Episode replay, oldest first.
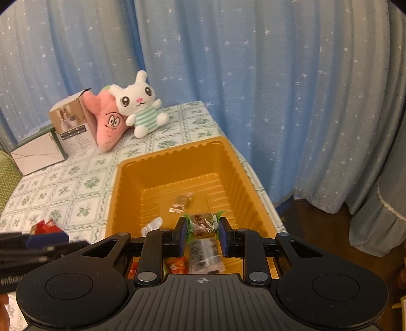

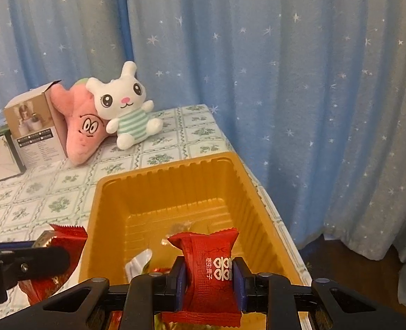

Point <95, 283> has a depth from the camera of 8 cm.
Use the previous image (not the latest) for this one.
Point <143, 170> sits 35 cm from the camera.
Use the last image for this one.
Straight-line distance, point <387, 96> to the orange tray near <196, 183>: 76 cm.
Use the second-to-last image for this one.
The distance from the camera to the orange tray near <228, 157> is 31 cm.
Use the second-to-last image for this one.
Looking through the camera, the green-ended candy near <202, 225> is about 13 cm away.
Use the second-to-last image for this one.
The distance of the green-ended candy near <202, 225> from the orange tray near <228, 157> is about 20 cm.
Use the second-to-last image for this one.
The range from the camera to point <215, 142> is 35 cm.
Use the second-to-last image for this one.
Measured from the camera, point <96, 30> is 51 cm away.
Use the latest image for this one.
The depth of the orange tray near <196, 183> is 39 cm.
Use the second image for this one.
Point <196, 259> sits 13 cm from the camera.
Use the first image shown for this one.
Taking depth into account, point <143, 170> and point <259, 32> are 62 cm apart.
